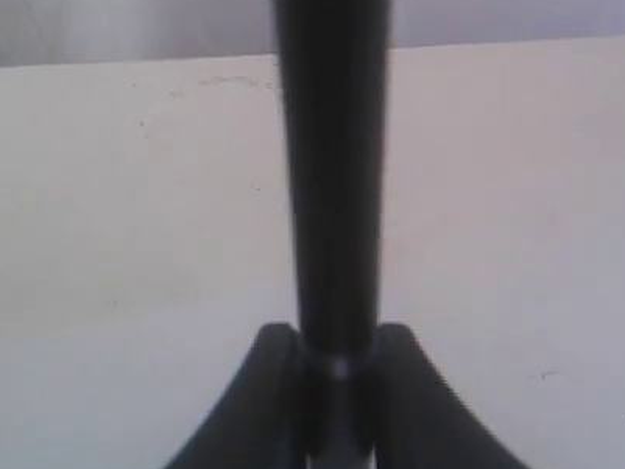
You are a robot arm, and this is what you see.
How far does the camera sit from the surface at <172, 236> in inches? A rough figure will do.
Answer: approximately 18 inches
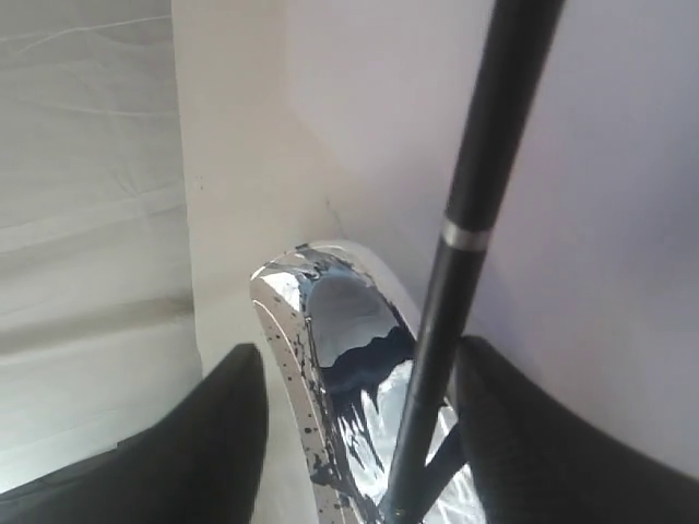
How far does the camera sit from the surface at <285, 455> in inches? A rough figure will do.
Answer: approximately 23 inches
